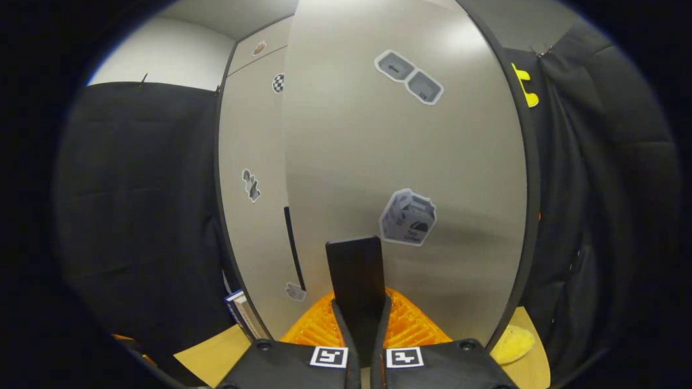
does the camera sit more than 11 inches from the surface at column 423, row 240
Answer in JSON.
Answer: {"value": false}
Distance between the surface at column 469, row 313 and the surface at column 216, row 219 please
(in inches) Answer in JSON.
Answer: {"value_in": 45.9}
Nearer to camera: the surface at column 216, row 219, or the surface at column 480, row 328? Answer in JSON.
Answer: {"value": "surface at column 480, row 328"}
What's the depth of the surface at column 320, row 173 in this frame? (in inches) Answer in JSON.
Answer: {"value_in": 5.5}
